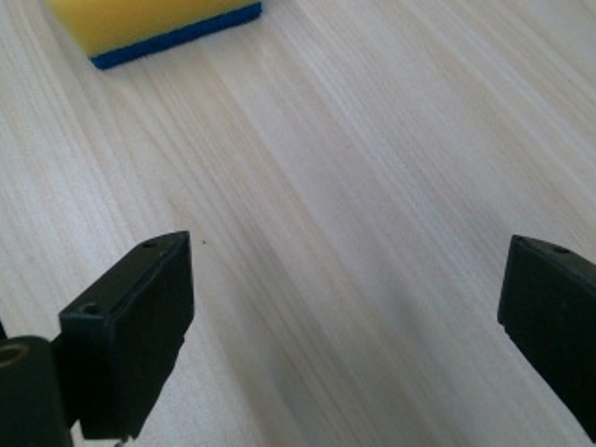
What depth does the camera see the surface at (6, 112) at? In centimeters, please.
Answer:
That's 15.6 centimeters.
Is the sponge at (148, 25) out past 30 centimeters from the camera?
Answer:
no
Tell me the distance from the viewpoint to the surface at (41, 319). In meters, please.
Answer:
It's 0.137 meters away.
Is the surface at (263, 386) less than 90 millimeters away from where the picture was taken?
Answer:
no
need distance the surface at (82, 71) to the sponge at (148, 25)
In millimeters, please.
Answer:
36 millimeters
